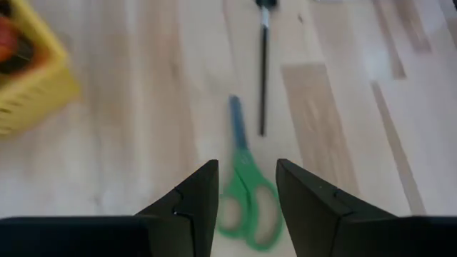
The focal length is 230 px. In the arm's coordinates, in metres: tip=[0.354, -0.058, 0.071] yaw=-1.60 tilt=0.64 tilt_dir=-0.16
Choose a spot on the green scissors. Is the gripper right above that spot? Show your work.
Green scissors: at (245, 207)
Going straight down, the gripper lands at: (233, 182)
Gap right in the image ≈ 0.010 m
Gap up in the image ≈ -0.020 m
Image right, in the arm's axes = (cos(yaw), sin(yaw)) = (cos(-1.60), sin(-1.60)) = (-0.029, -1.000)
Image up, in the arm's axes = (-sin(yaw), cos(yaw)) = (1.000, -0.029)
Move = gap right × image right + gap up × image up = 0.010 × (-0.029, -1.000) + (-0.020) × (1.000, -0.029) = (-0.020, -0.009) m
New position = tip + move = (0.354, -0.058) + (-0.020, -0.009) = (0.334, -0.067) m
Length of the move = √((-0.020)² + (-0.009)²) = 0.022 m
Lined up (within 0.02 m)? 0.022 ≥ 0.02, so no
